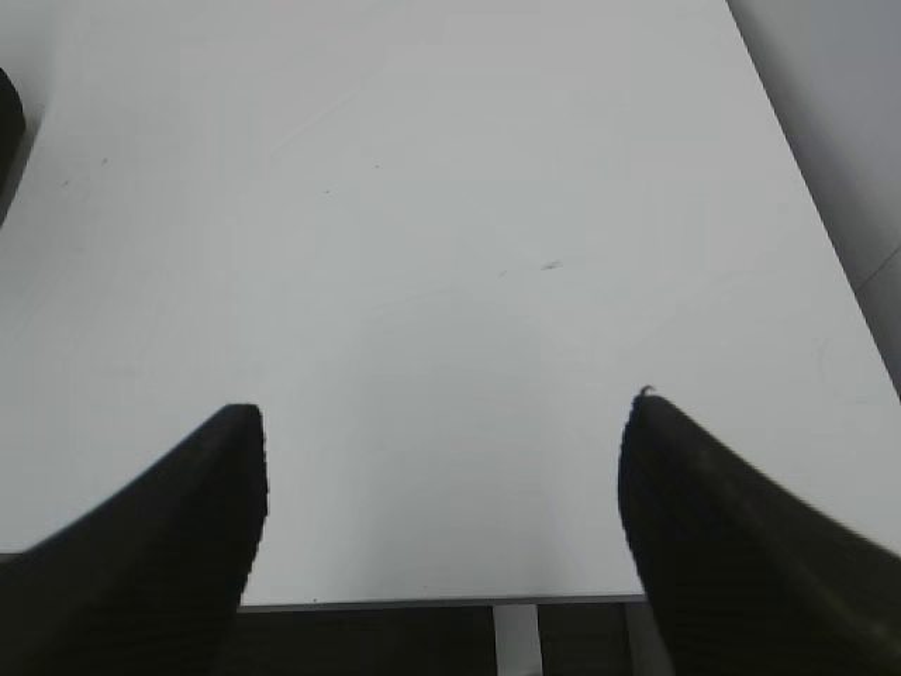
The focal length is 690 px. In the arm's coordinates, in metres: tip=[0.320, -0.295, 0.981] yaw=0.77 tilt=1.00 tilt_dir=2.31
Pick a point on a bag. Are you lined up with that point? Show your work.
Bag: pixel (7, 141)
Going straight down, the gripper lands at: (416, 642)
Error right in the picture: about -0.241 m
Error up in the picture: about 0.264 m
Picture right, in the arm's axes = (cos(yaw), sin(yaw)) = (cos(0.77), sin(0.77)) = (0.718, 0.696)
Picture up, in the arm's axes = (-sin(yaw), cos(yaw)) = (-0.696, 0.718)
Move = error right * picture right + error up * picture up = -0.241 * (0.718, 0.696) + 0.264 * (-0.696, 0.718) = (-0.357, 0.022) m
New position = tip + move = (0.320, -0.295) + (-0.357, 0.022) = (-0.037, -0.273) m
Distance to move = sqrt((-0.357)^2 + 0.022^2) = 0.358 m
Lined up (within 0.02 m)? 0.358 >= 0.02, so no
